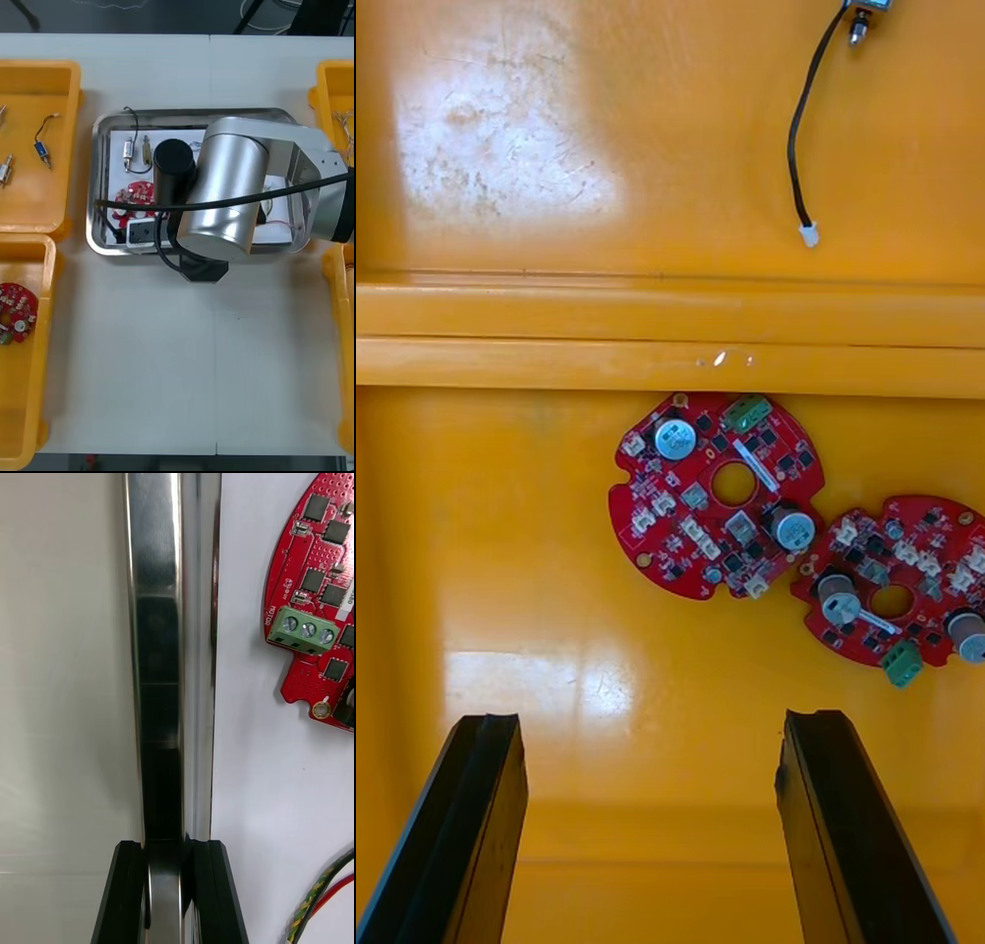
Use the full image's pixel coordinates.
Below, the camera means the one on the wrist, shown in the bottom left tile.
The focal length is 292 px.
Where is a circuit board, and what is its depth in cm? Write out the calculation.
Pixel: (317, 605)
Edges: (308, 487), (308, 704)
Span in pixels = 704 - 487 = 217 px
Physical span ~ 6.6 cm
Depth = focal length * physical span / span in pixels = 292 * 6.6 / 217 = 8.9 cm
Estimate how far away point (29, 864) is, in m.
0.124
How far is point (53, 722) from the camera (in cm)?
10.4
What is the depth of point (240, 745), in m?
0.108
